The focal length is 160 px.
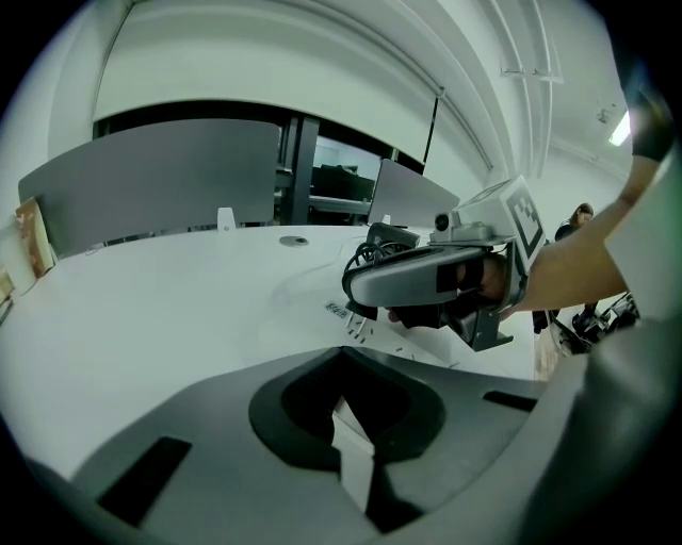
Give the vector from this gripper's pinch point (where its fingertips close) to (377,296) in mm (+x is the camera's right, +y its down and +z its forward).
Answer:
(18, -36, -6)

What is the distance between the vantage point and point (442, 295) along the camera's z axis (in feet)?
0.303

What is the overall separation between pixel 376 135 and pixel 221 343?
3.249 ft

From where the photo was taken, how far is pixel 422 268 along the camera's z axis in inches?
3.71

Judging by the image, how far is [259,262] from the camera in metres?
0.254

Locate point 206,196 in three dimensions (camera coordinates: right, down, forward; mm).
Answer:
(-296, -164, 278)

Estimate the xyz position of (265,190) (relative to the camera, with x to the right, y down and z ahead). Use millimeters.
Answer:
(-176, -193, 344)

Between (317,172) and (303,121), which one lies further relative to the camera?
(317,172)

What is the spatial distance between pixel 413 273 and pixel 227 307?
192mm

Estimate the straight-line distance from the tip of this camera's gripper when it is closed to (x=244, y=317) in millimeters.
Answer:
119

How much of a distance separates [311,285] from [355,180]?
3.021ft

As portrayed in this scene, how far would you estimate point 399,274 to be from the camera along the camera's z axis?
0.099 metres

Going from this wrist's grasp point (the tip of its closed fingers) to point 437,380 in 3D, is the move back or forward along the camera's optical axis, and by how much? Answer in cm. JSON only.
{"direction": "back", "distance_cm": 5.6}

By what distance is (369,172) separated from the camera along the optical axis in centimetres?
90.6

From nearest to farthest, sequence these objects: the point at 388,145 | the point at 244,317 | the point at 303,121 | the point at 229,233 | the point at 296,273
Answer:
the point at 244,317 < the point at 296,273 < the point at 229,233 < the point at 303,121 < the point at 388,145

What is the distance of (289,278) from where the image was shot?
234mm

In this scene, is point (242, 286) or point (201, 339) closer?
point (201, 339)

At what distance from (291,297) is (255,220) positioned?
10.97 inches

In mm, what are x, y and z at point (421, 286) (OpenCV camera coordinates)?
(52, 11, 96)

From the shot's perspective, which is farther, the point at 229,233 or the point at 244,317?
the point at 229,233

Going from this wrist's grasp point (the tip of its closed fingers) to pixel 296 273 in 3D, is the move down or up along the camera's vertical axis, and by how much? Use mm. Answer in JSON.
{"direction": "up", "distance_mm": 48}

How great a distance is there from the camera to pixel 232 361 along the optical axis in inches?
4.46

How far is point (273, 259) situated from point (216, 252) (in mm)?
110

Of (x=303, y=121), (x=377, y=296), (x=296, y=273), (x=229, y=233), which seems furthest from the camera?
(x=303, y=121)

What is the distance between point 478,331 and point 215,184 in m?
0.494

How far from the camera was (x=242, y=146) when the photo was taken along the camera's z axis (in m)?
0.264

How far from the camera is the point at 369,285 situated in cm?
10.5
